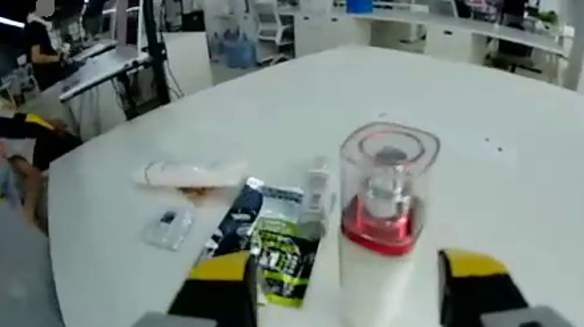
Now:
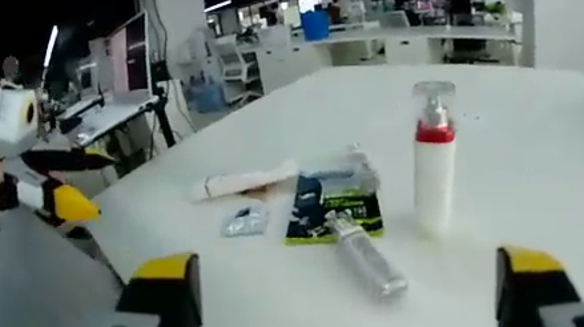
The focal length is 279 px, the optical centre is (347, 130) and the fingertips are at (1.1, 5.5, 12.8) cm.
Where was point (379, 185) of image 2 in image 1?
[324, 234]
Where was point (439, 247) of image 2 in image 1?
out of view
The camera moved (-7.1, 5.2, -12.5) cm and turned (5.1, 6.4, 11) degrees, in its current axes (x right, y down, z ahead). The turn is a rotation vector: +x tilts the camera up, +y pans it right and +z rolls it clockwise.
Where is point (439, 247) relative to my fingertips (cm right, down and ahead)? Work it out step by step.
In image 1: out of view, so can't triangulate
Depth ≈ 26.9 cm
Right of the camera ≈ 9.9 cm
Down from the camera ≈ 12.7 cm
Offset = (right, down, depth) - fingertips = (9.9, 12.7, 26.9) - (1.1, 5.5, 12.8) = (8.8, 7.2, 14.1) cm
Between the fingers? no
